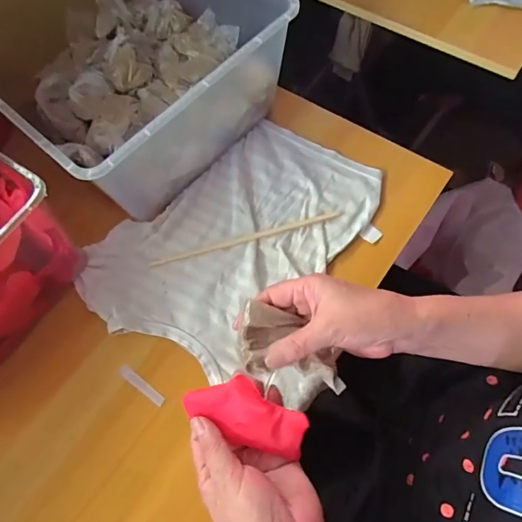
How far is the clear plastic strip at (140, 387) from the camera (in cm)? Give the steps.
Endpoints: (120, 368), (163, 404)
Real size ~ 5.8 cm
Apparent size = sqrt((163 - 120)**2 + (404 - 368)**2) = 56 px
Focal length ~ 410 px
Depth = focal length * real size / apparent size = 410 * 5.8 / 56 = 42.5 cm
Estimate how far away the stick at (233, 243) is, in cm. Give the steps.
Endpoints: (150, 265), (340, 213)
Real size ~ 23.0 cm
Apparent size = sqrt((340 - 150)**2 + (265 - 213)**2) = 197 px
Depth = focal length * real size / apparent size = 410 * 23.0 / 197 = 47.9 cm
